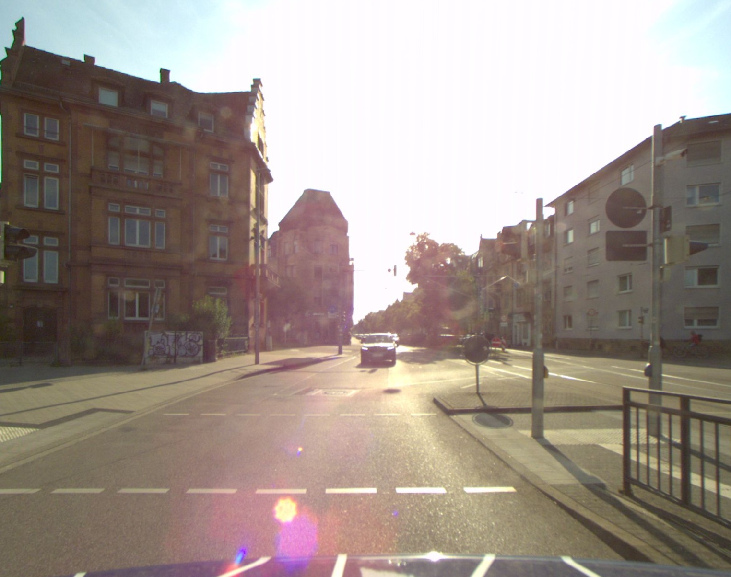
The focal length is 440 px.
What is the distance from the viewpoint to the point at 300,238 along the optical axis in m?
59.0

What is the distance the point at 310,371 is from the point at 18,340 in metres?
14.5

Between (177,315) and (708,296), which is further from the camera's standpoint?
(708,296)

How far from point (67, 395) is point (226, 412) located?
4.42m

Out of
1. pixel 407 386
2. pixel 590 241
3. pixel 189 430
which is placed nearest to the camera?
pixel 189 430

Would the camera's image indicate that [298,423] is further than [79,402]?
No

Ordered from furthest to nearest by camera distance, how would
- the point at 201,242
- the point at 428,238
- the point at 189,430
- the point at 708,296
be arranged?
1. the point at 428,238
2. the point at 708,296
3. the point at 201,242
4. the point at 189,430

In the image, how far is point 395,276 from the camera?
31.0 m

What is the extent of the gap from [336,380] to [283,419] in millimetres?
6845

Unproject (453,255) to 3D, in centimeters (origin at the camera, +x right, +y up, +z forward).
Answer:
(925, 342, 4868)

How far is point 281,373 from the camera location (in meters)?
17.9

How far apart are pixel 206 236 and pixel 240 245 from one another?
2027 millimetres

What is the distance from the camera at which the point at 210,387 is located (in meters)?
13.0

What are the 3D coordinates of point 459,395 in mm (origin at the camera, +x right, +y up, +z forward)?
(2627, -3066, 12324)

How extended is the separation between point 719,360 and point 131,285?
36.8 meters

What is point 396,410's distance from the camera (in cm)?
986

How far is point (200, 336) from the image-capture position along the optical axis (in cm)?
1852

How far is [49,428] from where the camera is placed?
713 centimetres

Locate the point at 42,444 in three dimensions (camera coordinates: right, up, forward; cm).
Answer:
(-496, -239, 619)

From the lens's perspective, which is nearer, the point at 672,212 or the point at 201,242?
the point at 201,242

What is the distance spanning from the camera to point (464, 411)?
9.10m

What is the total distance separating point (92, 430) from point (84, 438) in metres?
0.48

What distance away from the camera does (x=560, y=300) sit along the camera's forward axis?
154ft
